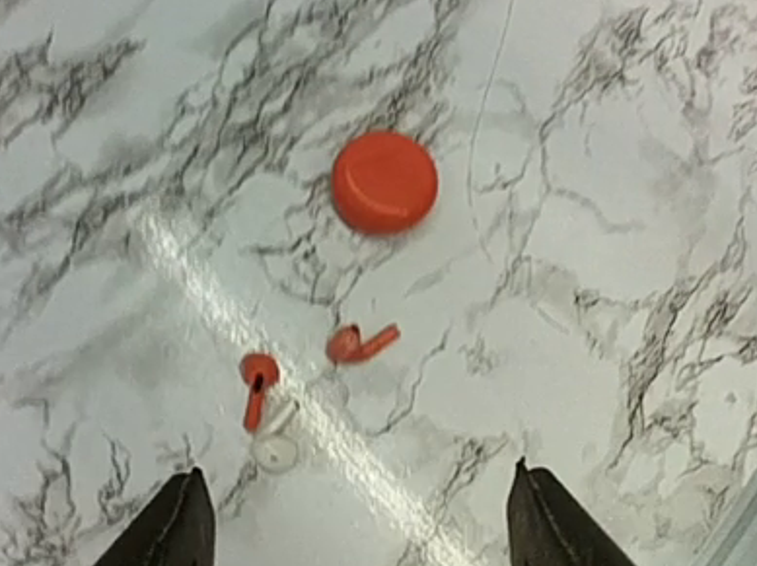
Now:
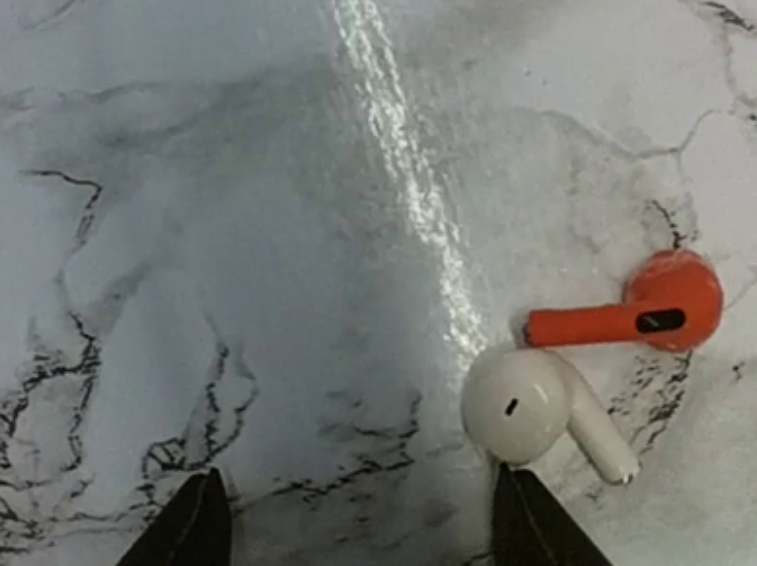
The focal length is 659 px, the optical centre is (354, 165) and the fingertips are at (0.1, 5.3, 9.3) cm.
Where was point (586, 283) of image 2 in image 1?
[232, 375]
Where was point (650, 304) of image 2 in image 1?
[248, 374]
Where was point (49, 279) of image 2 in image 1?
[39, 443]
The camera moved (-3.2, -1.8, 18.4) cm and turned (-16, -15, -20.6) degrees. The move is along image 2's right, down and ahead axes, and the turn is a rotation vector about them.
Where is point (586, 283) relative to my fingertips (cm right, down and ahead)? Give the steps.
Match in image 1: (232, 375)
Lens distortion: too large to triangulate
Depth by eye ≈ 10.2 cm
Right of the camera ≈ 3.8 cm
Down from the camera ≈ 1.9 cm
Offset = (right, down, depth) − fingertips = (3.8, 1.9, 10.2) − (0.1, 5.3, 9.3) = (3.7, -3.4, 0.9) cm
Between the fingers? no
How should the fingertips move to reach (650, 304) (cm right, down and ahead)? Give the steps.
Match in image 1: (248, 374)
Lens distortion: too large to triangulate
Depth by eye ≈ 9.0 cm
Right of the camera ≈ 4.4 cm
Down from the camera ≈ 2.1 cm
Offset = (right, down, depth) − fingertips = (4.4, 2.1, 9.0) − (0.1, 5.3, 9.3) = (4.3, -3.2, -0.3) cm
Between the fingers? no
